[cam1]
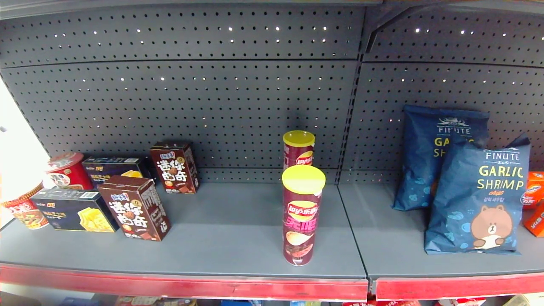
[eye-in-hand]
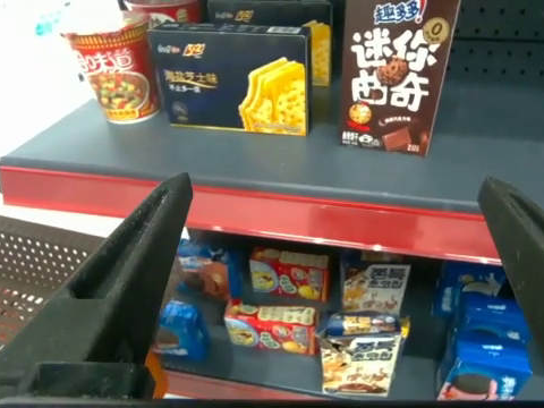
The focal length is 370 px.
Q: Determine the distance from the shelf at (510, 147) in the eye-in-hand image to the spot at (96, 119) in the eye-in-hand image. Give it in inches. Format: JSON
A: {"estimate_in": 17.5}
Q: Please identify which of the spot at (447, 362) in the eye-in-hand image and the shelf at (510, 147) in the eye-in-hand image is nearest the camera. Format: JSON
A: {"estimate": "shelf at (510, 147) in the eye-in-hand image"}
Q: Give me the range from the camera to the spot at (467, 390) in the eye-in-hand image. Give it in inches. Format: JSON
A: {"estimate_in": 19.5}
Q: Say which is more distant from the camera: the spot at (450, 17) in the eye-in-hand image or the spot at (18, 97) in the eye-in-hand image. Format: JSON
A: {"estimate": "spot at (18, 97) in the eye-in-hand image"}
